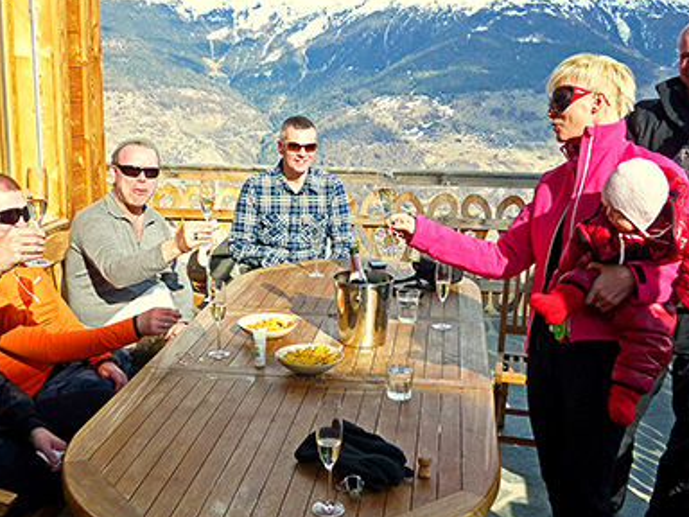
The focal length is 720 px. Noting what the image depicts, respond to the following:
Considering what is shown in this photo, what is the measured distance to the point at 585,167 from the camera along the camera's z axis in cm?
206

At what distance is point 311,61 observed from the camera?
256ft

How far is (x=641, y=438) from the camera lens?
12.8 feet

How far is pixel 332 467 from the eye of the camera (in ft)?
5.51

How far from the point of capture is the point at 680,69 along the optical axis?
2.68 m

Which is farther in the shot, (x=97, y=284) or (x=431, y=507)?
(x=97, y=284)

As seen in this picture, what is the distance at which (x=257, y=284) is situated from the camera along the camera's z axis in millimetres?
3450

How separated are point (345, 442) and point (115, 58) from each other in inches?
2055

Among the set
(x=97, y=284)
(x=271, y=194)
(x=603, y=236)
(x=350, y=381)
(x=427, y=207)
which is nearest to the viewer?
(x=603, y=236)

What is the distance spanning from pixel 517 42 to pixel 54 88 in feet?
256

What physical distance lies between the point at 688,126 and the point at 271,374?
5.80 feet

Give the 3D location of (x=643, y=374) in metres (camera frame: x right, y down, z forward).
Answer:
(0.79, 0.31, 1.91)

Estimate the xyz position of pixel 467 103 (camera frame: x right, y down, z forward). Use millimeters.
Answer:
(9319, -11782, 53749)

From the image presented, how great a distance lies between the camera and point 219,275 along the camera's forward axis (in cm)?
471

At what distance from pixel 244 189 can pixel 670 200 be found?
2809 millimetres

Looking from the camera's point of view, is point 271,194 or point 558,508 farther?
point 271,194

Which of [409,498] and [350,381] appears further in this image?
[350,381]

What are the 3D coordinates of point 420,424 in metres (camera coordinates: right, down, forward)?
(0.21, 0.46, 2.02)

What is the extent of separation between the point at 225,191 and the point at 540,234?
15.0 feet

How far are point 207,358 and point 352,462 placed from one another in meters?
0.92

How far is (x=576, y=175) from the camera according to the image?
2083 millimetres

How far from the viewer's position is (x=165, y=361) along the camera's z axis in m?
2.42

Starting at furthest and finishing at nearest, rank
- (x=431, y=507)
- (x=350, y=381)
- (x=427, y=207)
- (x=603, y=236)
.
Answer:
(x=427, y=207)
(x=350, y=381)
(x=603, y=236)
(x=431, y=507)
